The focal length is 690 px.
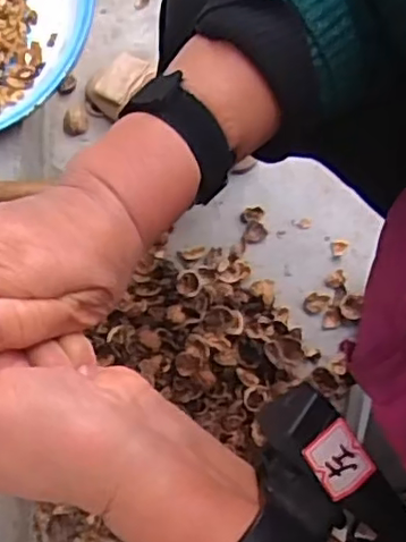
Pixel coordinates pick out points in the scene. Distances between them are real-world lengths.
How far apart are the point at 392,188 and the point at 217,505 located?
34.2 centimetres

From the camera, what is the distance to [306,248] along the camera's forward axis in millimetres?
913

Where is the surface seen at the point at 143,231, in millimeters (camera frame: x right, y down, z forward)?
(-31, -20, 356)

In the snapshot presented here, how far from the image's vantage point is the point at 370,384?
1.333 feet

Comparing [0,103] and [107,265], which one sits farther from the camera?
[0,103]

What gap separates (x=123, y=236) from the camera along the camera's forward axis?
0.336 m

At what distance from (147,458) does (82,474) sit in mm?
27

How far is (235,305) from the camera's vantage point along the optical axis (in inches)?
33.79

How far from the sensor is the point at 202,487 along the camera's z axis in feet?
0.909

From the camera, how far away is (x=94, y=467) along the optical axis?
26.5 centimetres

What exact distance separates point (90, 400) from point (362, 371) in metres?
0.192

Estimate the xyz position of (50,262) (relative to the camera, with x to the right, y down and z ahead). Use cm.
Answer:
(-6.6, -0.4, 29.7)

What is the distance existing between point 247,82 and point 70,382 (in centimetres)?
18.4

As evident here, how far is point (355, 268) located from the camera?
35.82 inches

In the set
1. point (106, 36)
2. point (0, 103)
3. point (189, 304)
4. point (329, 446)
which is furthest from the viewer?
point (106, 36)

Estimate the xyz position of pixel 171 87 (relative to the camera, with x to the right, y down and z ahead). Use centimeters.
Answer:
(-1.7, -9.4, 36.0)

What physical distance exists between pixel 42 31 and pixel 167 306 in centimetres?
34.2

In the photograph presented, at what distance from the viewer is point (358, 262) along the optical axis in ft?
2.999

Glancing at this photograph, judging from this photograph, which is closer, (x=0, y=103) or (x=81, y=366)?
(x=81, y=366)

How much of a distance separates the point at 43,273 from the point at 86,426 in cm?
7.1

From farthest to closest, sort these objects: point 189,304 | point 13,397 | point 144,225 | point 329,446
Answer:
point 189,304 > point 144,225 > point 329,446 > point 13,397

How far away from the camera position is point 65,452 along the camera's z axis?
0.261 m

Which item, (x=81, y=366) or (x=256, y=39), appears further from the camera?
(x=256, y=39)
